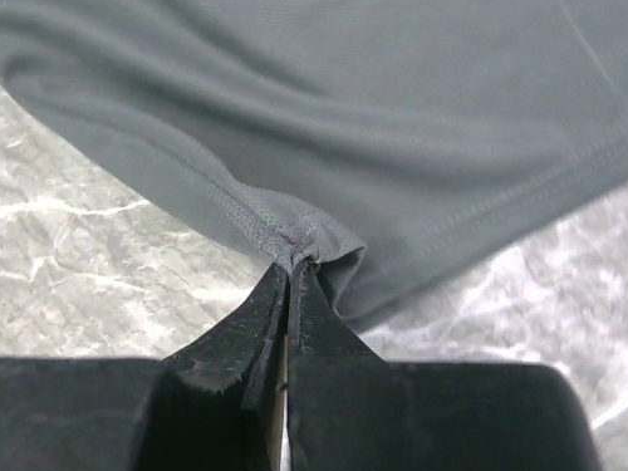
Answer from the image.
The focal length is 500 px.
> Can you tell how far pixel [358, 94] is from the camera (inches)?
7.6 inches.
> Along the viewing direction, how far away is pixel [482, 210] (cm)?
20.2 centimeters.
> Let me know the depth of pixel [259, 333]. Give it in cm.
9.2 centimeters.
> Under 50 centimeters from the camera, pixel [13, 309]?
Yes.
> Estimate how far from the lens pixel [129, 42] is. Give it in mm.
185 millimeters.
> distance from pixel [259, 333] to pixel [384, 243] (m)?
0.119 meters.
